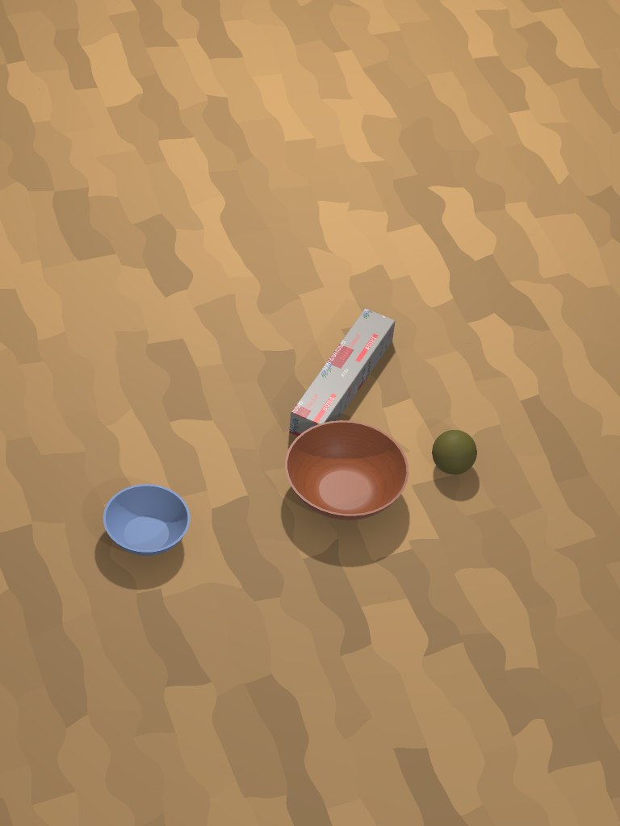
Query: Depth to the surface at <288, 477>, please.
1) 1.48 m
2) 2.49 m
3) 0.88 m
Result: 2
Query: What is the distance between the camera and the box @ <343, 372>?
1) 1.84 m
2) 2.62 m
Result: 2
Query: What's the range from the camera to the surface at <93, 22>?
1) 3.13 m
2) 2.16 m
Result: 1
Query: From this vantage point, how far off is the surface at <314, 497>?
1) 2.53 m
2) 1.56 m
3) 0.59 m
4) 0.96 m
Result: 1
Query: I'd like to know the distance between the ball @ <454, 452> and the box @ <343, 372>.
1) 0.19 m
2) 0.41 m
3) 0.89 m
4) 0.09 m
Result: 1
